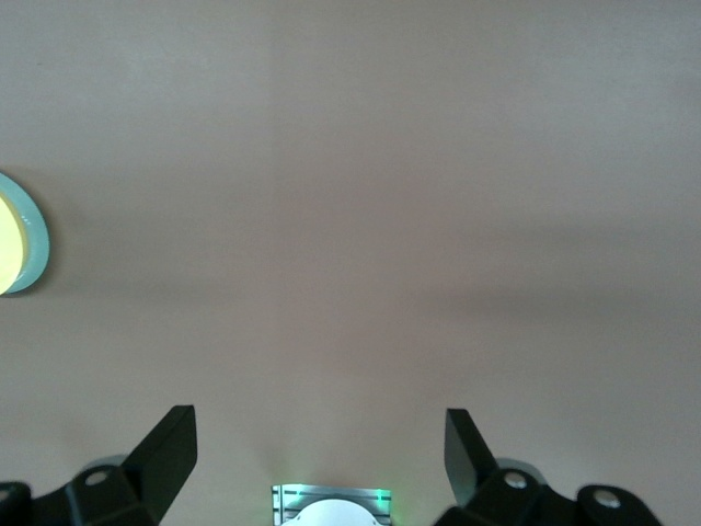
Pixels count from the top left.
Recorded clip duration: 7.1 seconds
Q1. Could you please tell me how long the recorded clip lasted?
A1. The recorded clip lasted 7.1 seconds.

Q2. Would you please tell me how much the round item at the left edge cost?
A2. Sorry, the photo can't show that

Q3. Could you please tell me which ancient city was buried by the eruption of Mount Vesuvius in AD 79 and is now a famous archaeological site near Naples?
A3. That city was Pompeii.

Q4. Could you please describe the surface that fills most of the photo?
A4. A plain, pale greyish surface

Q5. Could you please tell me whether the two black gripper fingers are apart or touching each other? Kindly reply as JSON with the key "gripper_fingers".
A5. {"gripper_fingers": "apart"}

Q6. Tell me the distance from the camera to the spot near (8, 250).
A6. roughly 0.532 metres

